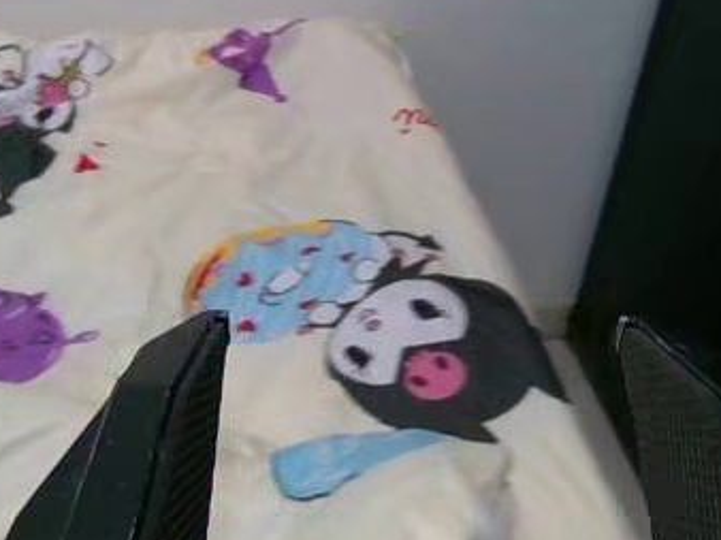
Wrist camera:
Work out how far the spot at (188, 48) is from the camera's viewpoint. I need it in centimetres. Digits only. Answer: 88.1
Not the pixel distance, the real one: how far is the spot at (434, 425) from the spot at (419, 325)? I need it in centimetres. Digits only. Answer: 8.2
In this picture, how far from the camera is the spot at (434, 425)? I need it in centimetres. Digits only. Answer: 54.2
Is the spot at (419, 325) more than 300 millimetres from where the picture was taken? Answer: yes
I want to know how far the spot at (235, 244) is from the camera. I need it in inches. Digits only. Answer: 26.4
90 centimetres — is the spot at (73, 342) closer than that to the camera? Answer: yes
